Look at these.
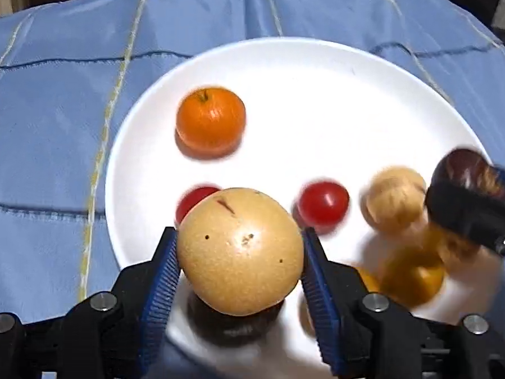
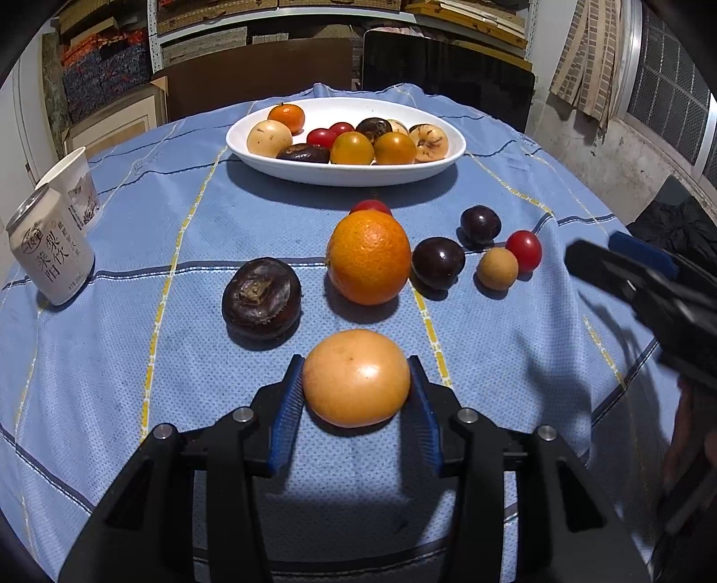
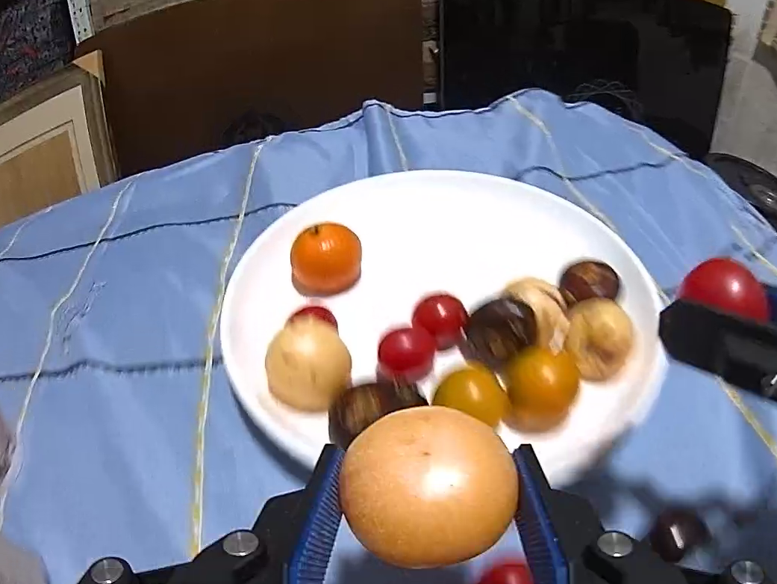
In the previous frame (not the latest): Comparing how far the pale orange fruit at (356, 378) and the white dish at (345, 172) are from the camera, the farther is the white dish.
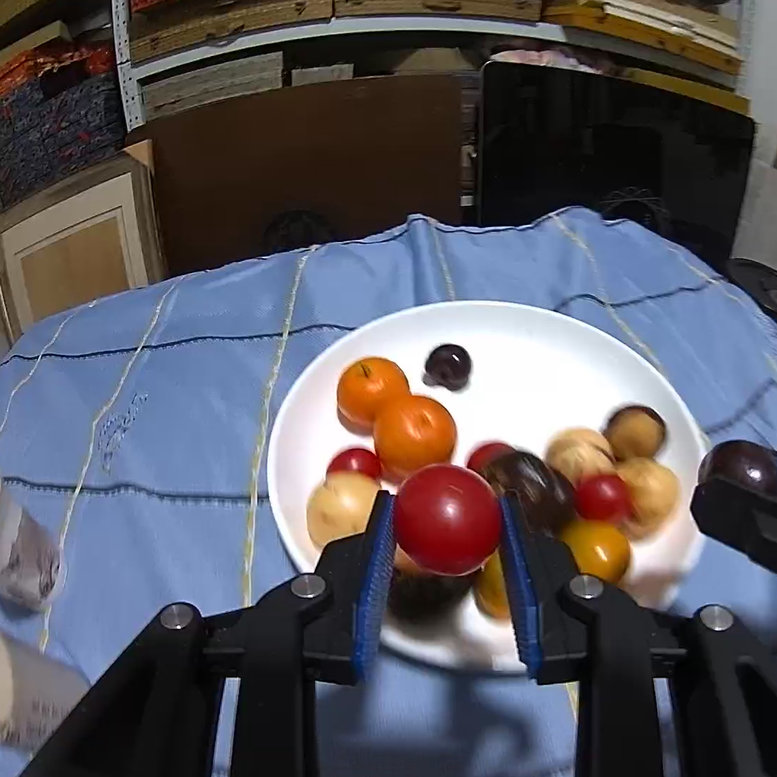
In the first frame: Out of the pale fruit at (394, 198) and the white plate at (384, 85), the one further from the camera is the white plate.
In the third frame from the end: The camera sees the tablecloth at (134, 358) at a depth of 11.9 cm.
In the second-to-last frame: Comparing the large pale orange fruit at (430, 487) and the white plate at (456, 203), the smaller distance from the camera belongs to the large pale orange fruit.
